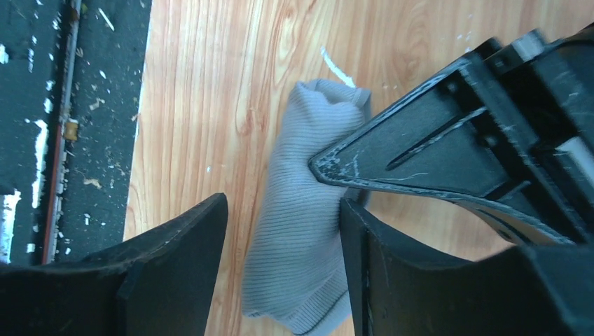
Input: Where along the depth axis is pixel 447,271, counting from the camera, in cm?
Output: 4.3 centimeters.
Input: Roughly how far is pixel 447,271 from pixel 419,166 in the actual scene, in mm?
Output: 105 millimeters.
